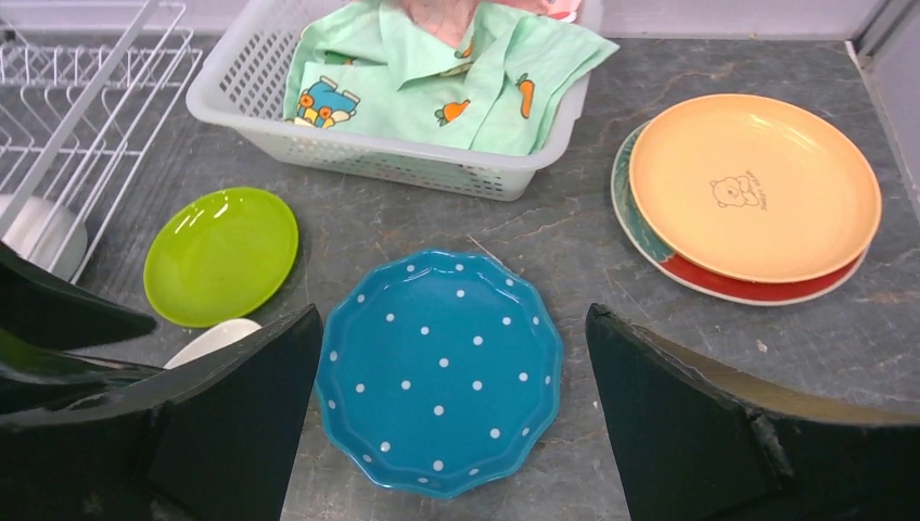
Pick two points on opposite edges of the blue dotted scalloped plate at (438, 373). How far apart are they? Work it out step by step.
Actual span ≈ 19.1 cm
Edges: (427, 494), (452, 253)
Span in pixels = √((452 − 427)² + (494 − 253)²) = 242 px
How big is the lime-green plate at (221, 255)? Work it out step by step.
Actual span ≈ 15.1 cm
Edges: (146, 294), (295, 220)
Span in pixels = √((295 − 146)² + (294 − 220)²) = 166 px
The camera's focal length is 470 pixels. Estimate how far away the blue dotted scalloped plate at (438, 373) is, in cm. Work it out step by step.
Distance = focal length × actual span ÷ span in pixels = 470 × 19.1 ÷ 242 = 37.1 cm
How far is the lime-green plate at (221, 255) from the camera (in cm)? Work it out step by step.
Distance = focal length × actual span ÷ span in pixels = 470 × 15.1 ÷ 166 = 42.8 cm
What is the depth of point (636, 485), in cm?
10.9
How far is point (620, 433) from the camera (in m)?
0.120
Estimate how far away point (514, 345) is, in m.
0.382
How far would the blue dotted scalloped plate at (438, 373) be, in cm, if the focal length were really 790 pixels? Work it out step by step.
Distance = focal length × actual span ÷ span in pixels = 790 × 19.1 ÷ 242 = 62.4 cm
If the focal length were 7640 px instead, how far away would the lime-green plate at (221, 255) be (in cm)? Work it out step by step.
Distance = focal length × actual span ÷ span in pixels = 7640 × 15.1 ÷ 166 = 695.0 cm
